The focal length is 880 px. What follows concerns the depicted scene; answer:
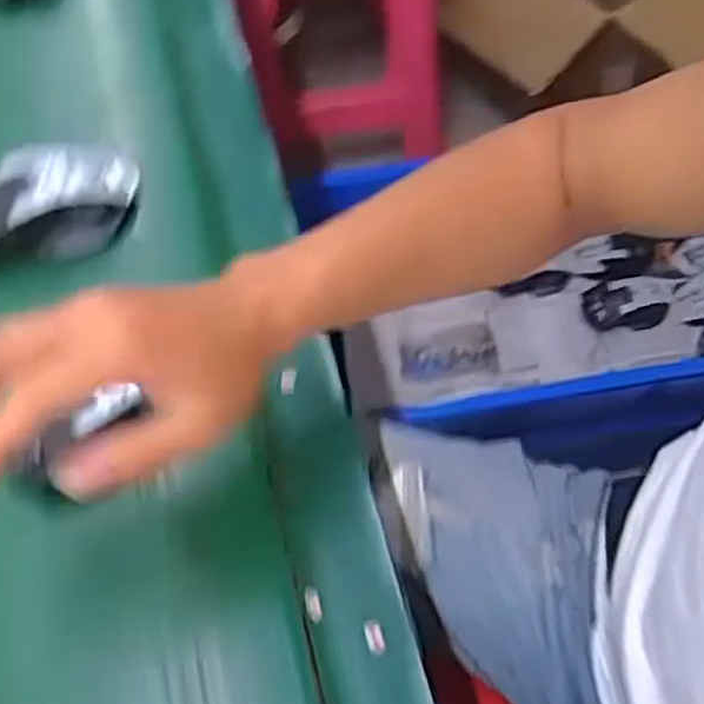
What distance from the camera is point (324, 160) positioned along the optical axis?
4.770 ft

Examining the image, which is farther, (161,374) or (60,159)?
(60,159)

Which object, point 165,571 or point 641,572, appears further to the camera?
point 165,571

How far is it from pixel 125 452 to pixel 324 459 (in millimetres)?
190

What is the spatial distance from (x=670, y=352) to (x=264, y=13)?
2.401ft

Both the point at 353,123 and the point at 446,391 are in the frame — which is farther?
the point at 353,123

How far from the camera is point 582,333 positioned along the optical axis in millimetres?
1146

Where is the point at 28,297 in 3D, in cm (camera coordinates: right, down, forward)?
(-23.3, -3.9, 63.3)

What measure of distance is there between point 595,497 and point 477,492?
0.299 feet

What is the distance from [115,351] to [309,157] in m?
1.136

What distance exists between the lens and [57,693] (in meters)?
0.571

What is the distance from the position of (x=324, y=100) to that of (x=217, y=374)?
3.597ft

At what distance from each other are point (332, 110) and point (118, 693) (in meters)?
1.034

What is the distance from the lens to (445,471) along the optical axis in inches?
25.18

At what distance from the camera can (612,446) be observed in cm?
110.5

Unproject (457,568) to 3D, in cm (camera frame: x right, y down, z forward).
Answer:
(7.4, 15.2, 61.6)

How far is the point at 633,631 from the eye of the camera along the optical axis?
507mm

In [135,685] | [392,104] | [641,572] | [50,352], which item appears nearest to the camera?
[50,352]

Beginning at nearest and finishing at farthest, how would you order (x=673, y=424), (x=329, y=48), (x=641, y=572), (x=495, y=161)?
(x=495, y=161) < (x=641, y=572) < (x=673, y=424) < (x=329, y=48)

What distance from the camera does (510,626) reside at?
23.29 inches

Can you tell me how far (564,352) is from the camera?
3.746 ft

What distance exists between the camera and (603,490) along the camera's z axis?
652 millimetres

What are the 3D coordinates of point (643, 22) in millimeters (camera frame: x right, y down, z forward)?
(442, -499, 1358)
